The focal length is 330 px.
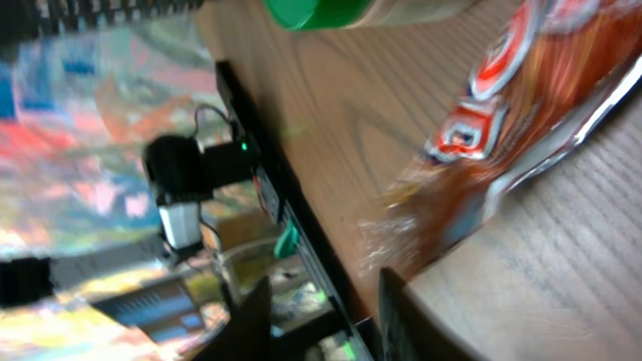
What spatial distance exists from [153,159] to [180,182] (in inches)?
1.73

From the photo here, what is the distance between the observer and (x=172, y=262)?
62.1 cm

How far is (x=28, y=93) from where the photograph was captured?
2.665 ft

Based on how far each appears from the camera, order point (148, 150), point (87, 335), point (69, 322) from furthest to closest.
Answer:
point (87, 335) → point (69, 322) → point (148, 150)

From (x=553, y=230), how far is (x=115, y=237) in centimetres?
158.3

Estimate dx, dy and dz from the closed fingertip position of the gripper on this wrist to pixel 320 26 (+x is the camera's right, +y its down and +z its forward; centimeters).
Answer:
(0.1, -9.2, 2.7)

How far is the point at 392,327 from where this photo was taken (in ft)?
0.25

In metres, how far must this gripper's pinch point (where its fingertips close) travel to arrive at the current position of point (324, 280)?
0.28

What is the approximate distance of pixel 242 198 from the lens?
155.4 centimetres

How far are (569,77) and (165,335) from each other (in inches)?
92.77

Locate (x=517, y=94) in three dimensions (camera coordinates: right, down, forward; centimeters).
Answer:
(8.2, -3.5, 13.2)

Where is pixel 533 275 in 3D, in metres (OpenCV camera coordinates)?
(0.103, 0.046, 0.154)

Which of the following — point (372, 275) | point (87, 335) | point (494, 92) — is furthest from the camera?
point (87, 335)

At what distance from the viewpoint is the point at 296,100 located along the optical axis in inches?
13.58

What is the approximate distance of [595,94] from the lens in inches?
4.38

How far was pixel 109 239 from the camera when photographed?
1365 mm

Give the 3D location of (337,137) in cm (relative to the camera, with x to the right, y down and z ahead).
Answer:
(1.7, -3.6, 28.8)

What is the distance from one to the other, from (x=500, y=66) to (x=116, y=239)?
5.231 ft

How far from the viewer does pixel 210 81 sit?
3.398 feet

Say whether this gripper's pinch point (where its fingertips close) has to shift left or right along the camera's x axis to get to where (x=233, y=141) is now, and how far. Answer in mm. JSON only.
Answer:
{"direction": "left", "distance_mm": 119}

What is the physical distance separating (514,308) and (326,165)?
0.20 meters

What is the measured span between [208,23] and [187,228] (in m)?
0.38

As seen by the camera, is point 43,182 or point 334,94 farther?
point 43,182

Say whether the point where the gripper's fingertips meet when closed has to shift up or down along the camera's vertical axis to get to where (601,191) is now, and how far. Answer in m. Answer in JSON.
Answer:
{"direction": "up", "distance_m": 0.030}

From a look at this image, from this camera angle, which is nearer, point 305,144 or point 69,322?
point 305,144

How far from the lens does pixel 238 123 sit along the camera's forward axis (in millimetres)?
483

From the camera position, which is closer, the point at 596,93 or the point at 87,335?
the point at 596,93
